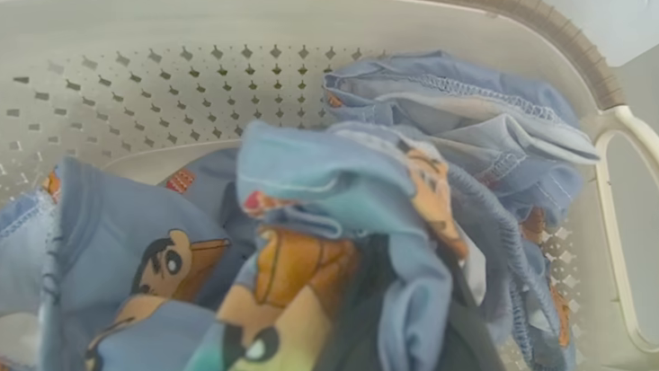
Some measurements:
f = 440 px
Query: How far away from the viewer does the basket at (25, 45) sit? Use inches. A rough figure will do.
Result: approx. 7 inches
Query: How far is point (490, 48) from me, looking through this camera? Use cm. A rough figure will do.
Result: approx. 20 centimetres
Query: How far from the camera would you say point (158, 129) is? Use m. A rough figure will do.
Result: approx. 0.26 metres
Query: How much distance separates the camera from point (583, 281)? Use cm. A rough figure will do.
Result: approx. 19 centimetres
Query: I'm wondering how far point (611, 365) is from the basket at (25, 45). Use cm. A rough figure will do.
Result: approx. 27 centimetres
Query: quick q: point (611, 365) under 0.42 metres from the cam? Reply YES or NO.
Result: YES
